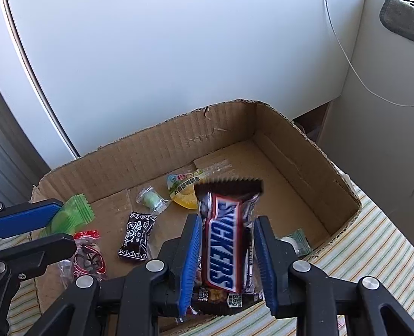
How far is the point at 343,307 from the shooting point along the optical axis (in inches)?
2.34

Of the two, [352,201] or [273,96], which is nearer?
[352,201]

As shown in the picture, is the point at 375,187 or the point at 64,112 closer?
the point at 64,112

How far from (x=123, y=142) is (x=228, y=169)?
11.5 cm

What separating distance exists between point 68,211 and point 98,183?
0.11m

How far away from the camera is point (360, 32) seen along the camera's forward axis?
1.272 ft

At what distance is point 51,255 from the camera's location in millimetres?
100

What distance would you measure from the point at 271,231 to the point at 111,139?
0.26 metres

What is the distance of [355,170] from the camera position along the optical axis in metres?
0.58

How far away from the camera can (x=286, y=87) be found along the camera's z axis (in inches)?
16.23

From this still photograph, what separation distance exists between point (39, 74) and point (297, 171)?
0.29 m

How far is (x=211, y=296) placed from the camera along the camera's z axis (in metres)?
0.10

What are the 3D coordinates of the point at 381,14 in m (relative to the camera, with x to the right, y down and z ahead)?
(0.365, -0.332, 0.309)

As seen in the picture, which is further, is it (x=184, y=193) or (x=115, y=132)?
(x=115, y=132)

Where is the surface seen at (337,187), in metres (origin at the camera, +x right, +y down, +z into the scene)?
(0.108, 0.017, 0.172)

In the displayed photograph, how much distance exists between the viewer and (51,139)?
235 millimetres

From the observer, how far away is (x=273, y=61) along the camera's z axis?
348 millimetres
